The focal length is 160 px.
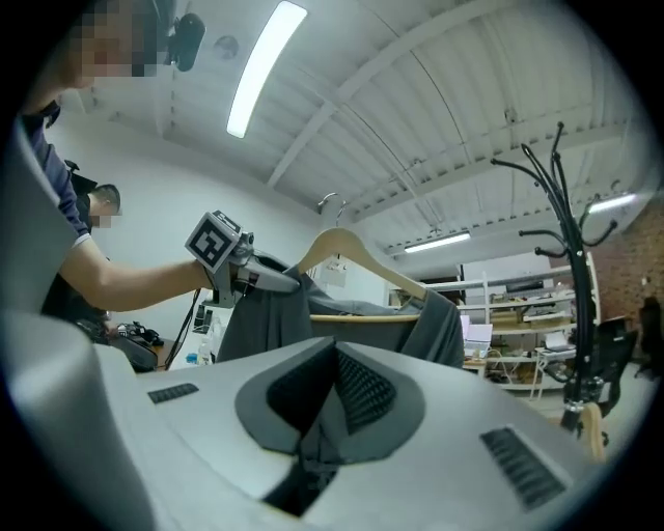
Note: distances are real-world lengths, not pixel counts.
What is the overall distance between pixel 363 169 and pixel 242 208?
1.554 m

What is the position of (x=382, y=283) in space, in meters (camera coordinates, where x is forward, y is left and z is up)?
(3.257, -1.034, -0.417)

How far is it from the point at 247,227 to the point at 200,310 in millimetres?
1041

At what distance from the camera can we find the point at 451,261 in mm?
2862

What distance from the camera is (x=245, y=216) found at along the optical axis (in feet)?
5.547

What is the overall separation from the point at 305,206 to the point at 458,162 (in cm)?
210.0

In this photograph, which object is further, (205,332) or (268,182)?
(268,182)

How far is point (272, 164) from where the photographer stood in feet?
5.802

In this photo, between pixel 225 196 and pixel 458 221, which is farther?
pixel 458 221

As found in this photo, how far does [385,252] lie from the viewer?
3.552 meters

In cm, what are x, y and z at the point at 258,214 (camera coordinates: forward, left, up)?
(180.0, 94.5, 63.0)

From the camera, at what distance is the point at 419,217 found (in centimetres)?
239.2

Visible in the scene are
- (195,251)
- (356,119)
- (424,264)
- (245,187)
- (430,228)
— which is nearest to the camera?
(195,251)

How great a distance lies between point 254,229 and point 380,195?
1.771 metres

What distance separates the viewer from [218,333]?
679mm

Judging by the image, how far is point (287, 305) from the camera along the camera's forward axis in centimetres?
25.0

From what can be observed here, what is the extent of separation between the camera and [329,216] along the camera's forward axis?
2313 millimetres
